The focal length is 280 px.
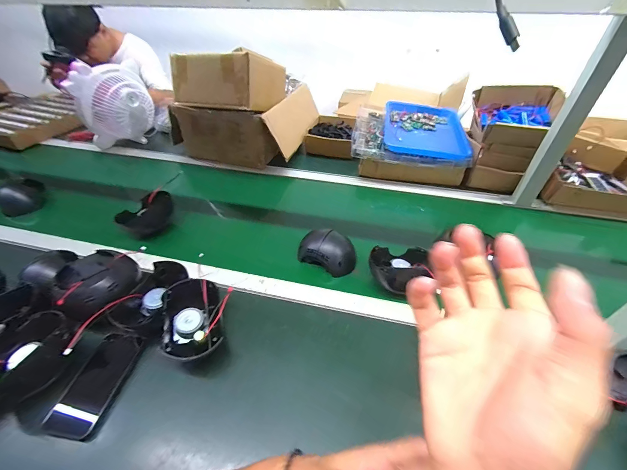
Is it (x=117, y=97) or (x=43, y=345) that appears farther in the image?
(x=117, y=97)

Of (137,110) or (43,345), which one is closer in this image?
(43,345)

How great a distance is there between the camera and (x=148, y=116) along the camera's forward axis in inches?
40.99

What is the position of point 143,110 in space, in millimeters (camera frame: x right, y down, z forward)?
(-611, -448, 1012)

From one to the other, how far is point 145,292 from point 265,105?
23.17 inches

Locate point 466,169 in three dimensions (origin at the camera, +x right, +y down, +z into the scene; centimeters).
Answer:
(45.3, -19.3, 83.1)

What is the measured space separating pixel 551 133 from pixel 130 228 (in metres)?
1.05

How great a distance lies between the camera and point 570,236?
3.020 feet

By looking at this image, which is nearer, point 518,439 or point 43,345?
point 518,439

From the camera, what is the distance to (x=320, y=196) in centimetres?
104.3

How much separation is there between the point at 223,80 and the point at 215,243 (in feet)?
1.57

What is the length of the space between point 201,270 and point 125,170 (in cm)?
86.7

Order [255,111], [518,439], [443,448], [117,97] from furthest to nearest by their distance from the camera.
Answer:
[117,97], [255,111], [443,448], [518,439]

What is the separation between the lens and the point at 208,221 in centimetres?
85.9

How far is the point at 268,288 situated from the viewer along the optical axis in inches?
22.45

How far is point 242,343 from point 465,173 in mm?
771

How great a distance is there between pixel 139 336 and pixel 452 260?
498 mm

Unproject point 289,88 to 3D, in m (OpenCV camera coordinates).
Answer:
(-0.095, -0.584, 1.120)

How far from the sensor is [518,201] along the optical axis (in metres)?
0.79

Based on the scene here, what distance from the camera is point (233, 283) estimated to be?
578 mm

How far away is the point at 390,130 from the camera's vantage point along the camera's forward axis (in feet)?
3.00

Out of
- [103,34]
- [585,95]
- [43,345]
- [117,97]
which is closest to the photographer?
[43,345]

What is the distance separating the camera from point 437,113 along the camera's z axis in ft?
3.43
